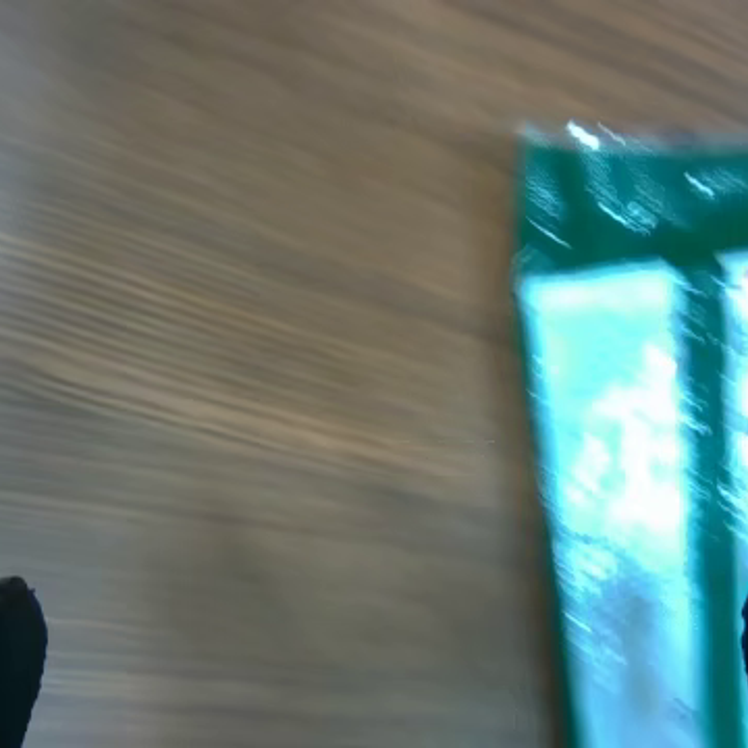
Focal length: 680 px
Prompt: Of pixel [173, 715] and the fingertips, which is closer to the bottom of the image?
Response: Pixel [173, 715] is nearer the bottom of the image than the fingertips.

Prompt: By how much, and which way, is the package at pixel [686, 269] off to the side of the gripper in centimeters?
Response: 9.5 centimeters to the right, more or less.

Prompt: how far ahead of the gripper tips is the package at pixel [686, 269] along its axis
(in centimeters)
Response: Looks like 14.0 centimeters.

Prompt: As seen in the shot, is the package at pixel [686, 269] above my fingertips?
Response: Yes.

